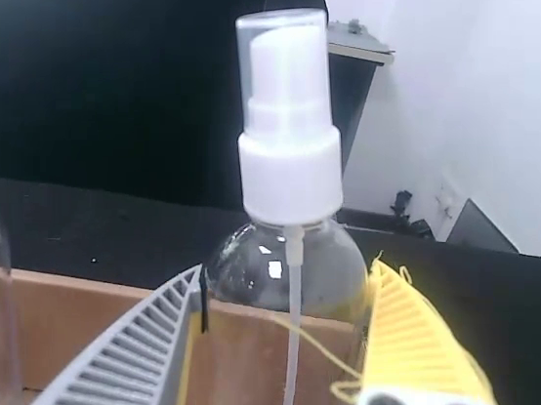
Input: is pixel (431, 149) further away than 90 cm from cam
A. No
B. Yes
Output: B
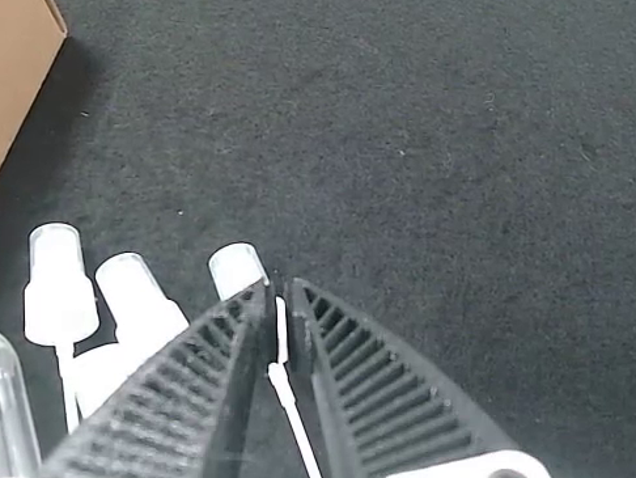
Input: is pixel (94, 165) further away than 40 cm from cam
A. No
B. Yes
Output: A
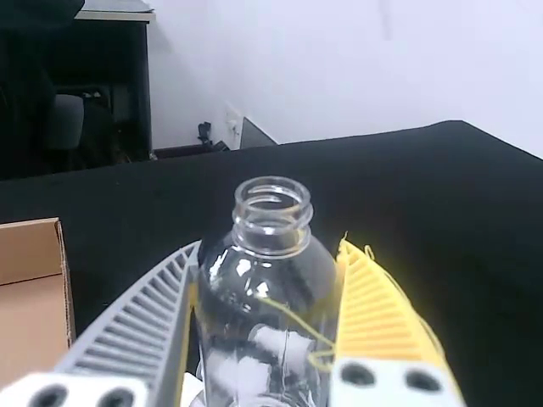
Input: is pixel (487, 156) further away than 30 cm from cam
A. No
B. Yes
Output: B
